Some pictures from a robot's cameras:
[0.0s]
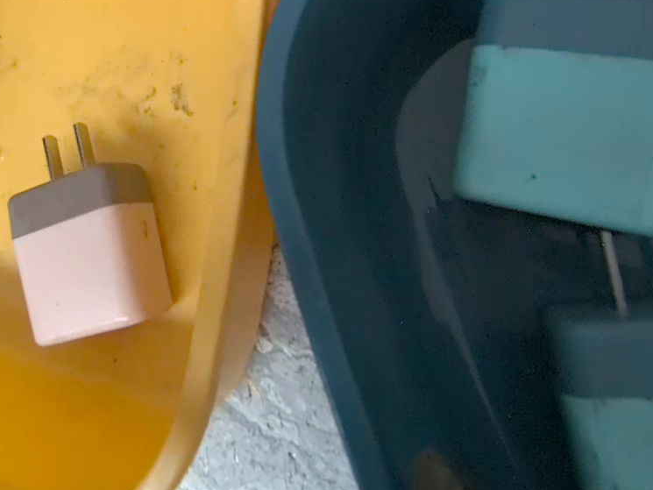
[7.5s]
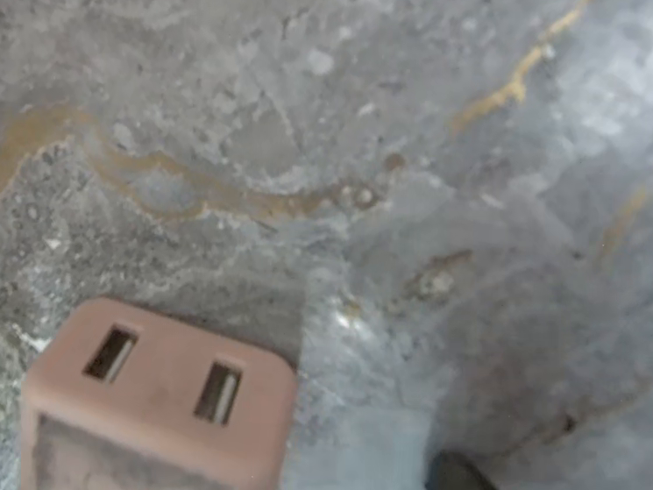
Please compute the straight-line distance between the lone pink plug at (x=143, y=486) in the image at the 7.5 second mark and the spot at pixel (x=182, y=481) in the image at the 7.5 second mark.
It's about 0.7 centimetres.
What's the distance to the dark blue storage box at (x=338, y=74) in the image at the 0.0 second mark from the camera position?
Looks like 13.5 centimetres.
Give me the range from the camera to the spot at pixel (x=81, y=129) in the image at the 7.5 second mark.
I'd say 9.1 centimetres.
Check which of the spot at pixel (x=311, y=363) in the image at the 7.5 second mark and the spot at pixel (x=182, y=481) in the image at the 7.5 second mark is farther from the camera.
The spot at pixel (x=311, y=363) in the image at the 7.5 second mark sits farther back.
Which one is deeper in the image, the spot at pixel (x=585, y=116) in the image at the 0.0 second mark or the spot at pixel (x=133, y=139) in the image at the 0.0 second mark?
That's the spot at pixel (x=133, y=139) in the image at the 0.0 second mark.
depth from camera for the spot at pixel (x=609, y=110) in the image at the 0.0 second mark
13.3 centimetres, roughly.
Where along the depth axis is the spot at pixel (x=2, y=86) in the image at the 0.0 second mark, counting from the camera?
Around 20.4 centimetres.
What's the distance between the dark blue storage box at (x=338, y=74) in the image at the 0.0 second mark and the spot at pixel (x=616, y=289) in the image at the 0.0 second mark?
I get 7.4 centimetres.
